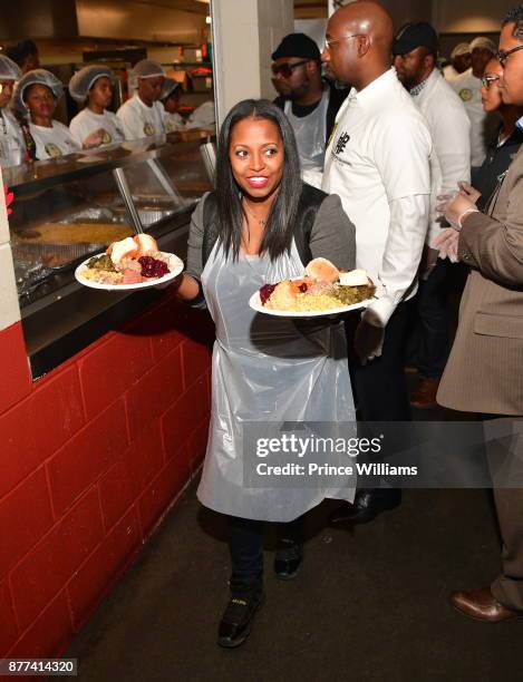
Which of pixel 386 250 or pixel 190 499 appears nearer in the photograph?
pixel 386 250

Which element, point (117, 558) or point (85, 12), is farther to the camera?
point (85, 12)

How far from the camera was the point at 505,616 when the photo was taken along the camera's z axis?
84.1 inches

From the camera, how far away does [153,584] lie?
2346mm

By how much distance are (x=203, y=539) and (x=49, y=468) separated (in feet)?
2.85

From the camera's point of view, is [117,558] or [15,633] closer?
[15,633]

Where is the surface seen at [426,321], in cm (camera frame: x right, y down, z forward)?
(90, -11, 369)

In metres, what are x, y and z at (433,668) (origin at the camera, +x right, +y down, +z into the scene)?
(0.50, 0.96, 1.98)

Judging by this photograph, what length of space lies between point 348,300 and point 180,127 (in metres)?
5.64

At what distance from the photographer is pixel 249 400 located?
198cm

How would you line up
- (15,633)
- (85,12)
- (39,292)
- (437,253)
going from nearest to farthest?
(15,633), (39,292), (437,253), (85,12)

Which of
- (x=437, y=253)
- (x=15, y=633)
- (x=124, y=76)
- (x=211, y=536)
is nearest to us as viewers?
(x=15, y=633)

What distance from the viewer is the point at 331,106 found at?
357 centimetres

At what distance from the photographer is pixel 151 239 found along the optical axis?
6.12 feet

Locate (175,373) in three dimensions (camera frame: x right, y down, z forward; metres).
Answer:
(-0.34, 0.13, 2.67)

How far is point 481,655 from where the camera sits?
202 centimetres

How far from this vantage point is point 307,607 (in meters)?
2.23

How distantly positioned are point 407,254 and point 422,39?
1.95 m

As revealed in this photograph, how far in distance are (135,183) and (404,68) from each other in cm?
155

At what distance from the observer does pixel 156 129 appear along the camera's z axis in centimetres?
636

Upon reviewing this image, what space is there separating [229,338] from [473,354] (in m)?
0.69

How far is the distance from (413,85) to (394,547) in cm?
235

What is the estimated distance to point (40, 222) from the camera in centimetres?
261
